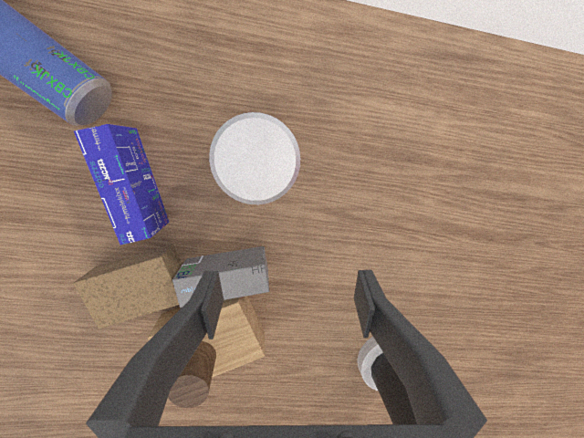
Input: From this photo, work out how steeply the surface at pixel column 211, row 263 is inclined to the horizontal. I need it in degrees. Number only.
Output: 90
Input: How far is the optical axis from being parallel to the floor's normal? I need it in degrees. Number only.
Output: 16
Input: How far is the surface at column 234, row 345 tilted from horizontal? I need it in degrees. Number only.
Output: 0
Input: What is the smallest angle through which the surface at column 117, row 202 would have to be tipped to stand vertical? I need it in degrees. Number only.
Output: 90
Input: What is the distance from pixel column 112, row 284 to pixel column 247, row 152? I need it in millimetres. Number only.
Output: 218
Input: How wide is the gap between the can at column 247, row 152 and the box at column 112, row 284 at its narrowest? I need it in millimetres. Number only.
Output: 112
